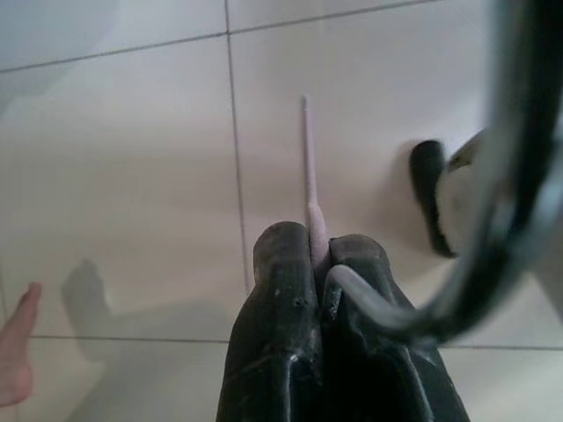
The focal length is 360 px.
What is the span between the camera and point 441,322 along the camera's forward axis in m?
0.075

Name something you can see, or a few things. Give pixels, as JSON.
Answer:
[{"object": "thin pale rod", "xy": [308, 167]}]

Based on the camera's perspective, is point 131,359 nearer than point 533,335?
No

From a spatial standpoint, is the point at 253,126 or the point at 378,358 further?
the point at 253,126

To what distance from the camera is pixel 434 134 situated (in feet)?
1.793

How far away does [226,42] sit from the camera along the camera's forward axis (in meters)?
0.613

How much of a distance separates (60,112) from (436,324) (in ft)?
2.988

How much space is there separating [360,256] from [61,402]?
1024 mm

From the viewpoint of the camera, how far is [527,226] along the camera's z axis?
76mm

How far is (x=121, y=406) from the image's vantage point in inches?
31.35

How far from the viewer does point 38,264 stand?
820mm

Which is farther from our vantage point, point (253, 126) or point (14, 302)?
point (14, 302)

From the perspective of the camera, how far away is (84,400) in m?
0.815

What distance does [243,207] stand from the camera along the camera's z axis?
2.086ft

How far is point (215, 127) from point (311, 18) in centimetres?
24.1

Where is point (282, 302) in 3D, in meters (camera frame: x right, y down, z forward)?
(-0.001, 0.017, 0.065)

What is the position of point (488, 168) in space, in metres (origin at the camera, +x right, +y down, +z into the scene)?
(0.046, -0.010, 0.080)

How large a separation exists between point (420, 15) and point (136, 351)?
0.841m
